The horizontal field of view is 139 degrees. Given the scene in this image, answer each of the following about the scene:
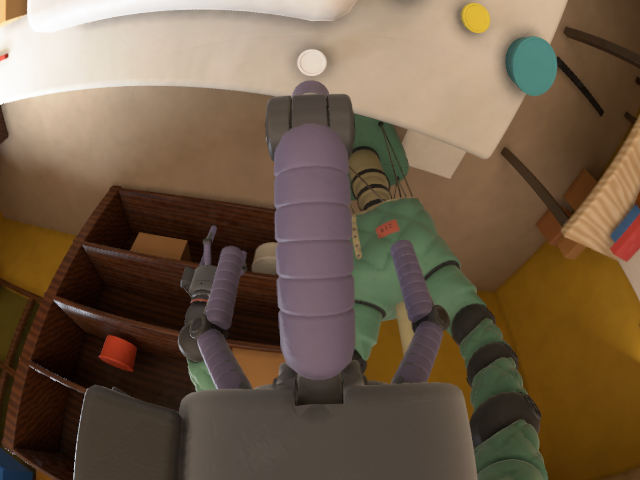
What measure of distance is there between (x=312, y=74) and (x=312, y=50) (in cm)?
5.4

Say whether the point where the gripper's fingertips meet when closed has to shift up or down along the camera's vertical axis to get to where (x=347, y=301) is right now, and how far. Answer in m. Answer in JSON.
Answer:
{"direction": "down", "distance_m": 0.025}

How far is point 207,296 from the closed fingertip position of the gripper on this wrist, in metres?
0.415

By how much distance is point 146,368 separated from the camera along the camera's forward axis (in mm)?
1209

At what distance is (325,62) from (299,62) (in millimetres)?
53

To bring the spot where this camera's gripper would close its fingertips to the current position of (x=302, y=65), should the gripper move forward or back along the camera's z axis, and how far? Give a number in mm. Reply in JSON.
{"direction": "forward", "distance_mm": 330}

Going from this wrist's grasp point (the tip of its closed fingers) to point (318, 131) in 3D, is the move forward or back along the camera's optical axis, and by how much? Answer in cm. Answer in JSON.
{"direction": "back", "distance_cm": 9.0}

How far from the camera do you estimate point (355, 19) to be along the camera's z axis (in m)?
0.414

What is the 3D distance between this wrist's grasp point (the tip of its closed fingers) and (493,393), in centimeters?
36.7

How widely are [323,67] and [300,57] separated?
0.052 meters

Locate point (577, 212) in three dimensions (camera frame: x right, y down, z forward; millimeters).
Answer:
(1253, -134, 844)

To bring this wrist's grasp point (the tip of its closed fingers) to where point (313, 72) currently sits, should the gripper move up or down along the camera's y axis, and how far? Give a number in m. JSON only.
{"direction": "up", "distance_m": 0.334}

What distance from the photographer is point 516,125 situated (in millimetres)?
1274

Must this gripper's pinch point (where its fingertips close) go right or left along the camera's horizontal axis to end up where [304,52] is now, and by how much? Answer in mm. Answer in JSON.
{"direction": "left", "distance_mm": 29}

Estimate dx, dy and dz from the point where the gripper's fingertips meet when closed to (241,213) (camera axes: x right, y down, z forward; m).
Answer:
(-0.532, -0.166, 1.606)

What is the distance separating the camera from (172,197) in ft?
5.247

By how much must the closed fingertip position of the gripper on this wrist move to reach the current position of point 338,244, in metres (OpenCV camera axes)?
(0.005, 0.016, -0.090)

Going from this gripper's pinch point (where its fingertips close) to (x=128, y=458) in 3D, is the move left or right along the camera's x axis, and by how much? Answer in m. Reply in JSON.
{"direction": "left", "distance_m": 0.033}

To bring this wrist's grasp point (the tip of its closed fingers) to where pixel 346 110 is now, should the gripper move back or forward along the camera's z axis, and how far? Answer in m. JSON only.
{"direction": "back", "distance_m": 0.089}

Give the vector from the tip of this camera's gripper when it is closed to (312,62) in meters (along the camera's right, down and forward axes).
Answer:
(-0.013, -0.350, 0.326)
